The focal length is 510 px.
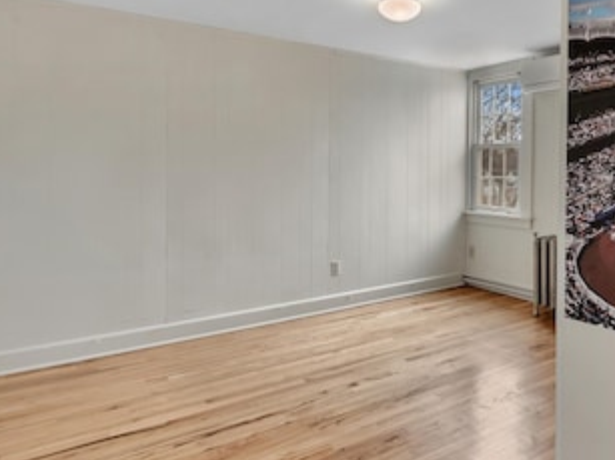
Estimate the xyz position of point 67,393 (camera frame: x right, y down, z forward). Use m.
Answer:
(-1.31, 0.91, 3.52)

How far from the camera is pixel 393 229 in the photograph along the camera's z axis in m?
5.11

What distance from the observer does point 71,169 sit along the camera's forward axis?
3857 mm

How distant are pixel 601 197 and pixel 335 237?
3.39 meters

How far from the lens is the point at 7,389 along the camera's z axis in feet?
11.9

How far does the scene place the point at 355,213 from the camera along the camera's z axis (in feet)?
16.1

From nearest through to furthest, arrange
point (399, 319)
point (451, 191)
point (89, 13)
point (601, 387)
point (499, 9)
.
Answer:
point (601, 387) < point (499, 9) < point (89, 13) < point (399, 319) < point (451, 191)

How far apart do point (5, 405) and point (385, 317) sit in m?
2.60

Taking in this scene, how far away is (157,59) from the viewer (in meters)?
3.99

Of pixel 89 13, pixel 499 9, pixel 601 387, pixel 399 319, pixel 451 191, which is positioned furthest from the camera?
pixel 451 191

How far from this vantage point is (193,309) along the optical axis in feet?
14.2

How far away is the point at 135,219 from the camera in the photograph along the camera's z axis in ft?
13.4

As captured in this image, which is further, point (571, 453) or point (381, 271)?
point (381, 271)

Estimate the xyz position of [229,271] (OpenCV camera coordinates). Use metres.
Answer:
(-0.55, 0.30, 4.41)

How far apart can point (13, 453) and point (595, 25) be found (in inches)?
123

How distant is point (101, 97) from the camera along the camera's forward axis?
3.88 metres

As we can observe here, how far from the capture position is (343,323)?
4.51m

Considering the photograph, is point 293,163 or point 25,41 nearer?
point 25,41

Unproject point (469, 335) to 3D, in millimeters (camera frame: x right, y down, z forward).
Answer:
(1309, 829, 4013)

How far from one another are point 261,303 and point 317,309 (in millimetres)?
520

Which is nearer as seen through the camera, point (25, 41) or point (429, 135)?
point (25, 41)

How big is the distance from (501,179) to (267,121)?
8.31 ft

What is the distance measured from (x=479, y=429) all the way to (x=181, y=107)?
3034 millimetres
